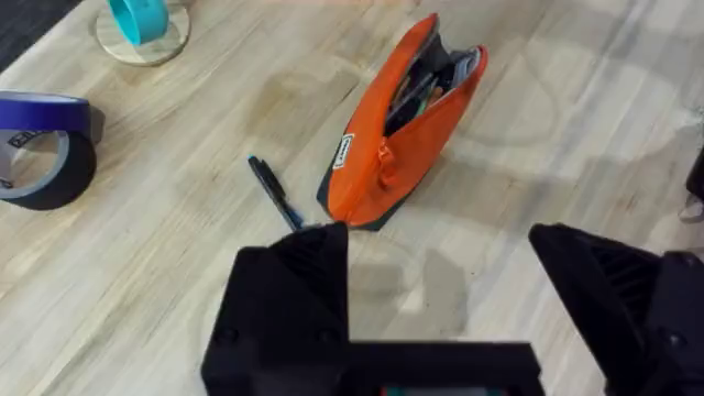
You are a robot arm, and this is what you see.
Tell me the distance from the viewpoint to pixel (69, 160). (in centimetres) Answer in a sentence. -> The camera is separated from pixel (69, 160) by 37.5 cm.
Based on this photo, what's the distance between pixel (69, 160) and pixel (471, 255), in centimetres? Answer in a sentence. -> As the crow flies, pixel (69, 160) to pixel (471, 255) is 40.7 cm.
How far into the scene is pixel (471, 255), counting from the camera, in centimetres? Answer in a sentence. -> Seen from the camera, pixel (471, 255) lies at a depth of 42.6 cm.
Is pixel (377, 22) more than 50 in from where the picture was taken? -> No.
